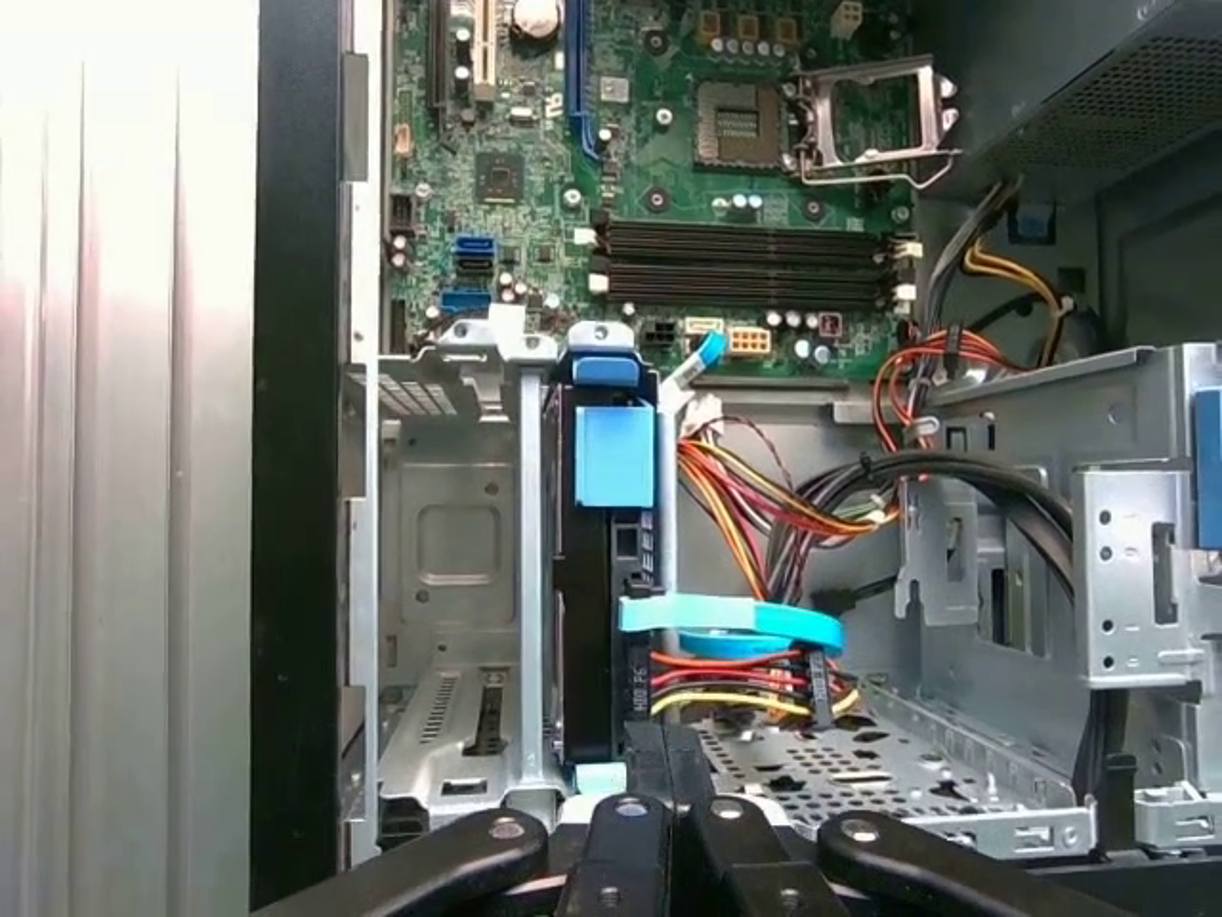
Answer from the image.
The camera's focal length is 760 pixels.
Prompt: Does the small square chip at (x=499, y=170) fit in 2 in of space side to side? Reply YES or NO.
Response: YES.

